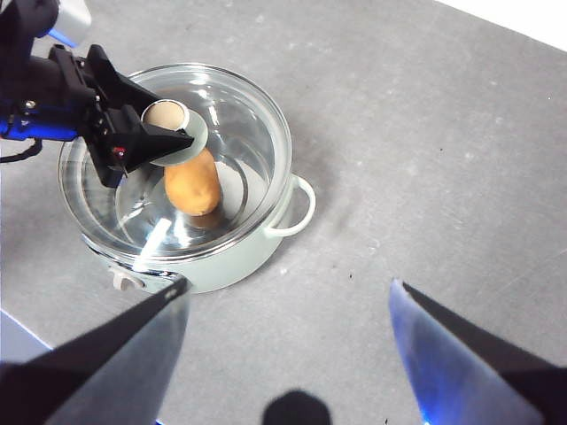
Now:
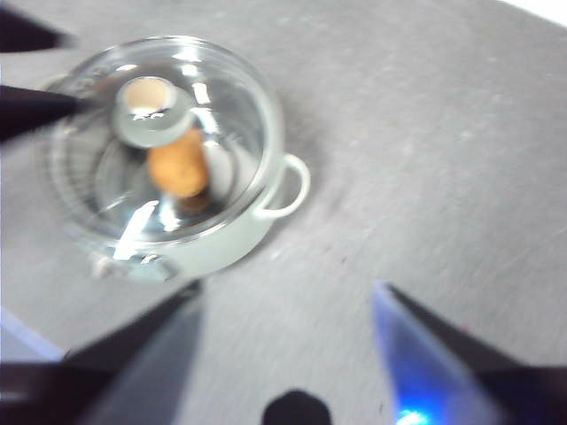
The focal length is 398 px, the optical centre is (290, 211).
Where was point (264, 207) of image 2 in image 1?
[273, 226]
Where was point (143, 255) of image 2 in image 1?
[159, 270]
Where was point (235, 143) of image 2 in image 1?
[245, 165]
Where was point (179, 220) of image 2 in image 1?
[193, 238]
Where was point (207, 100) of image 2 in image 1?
[219, 123]
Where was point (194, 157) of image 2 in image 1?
[207, 176]
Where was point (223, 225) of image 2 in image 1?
[235, 242]
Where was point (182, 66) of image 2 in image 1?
[195, 91]
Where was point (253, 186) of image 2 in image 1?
[264, 204]
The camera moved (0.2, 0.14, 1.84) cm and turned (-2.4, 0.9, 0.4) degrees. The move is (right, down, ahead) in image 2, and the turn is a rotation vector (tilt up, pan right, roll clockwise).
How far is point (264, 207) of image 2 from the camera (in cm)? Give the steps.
Match in image 1: (273, 226)
Lens distortion: small
Corrected for the turn = (273, 226) rotated by (2.4, -0.9, -0.4) degrees = (267, 209)
Parallax in x = 267 - 264 = 3 px, too small to triangulate
Depth ≈ 39.0 cm
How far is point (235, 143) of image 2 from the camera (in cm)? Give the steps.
Match in image 1: (245, 165)
Lens distortion: small
Corrected for the turn = (245, 165) rotated by (2.4, -0.9, -0.4) degrees = (238, 148)
Parallax in y = 148 - 143 = 5 px, too small to triangulate
Depth ≈ 48.6 cm
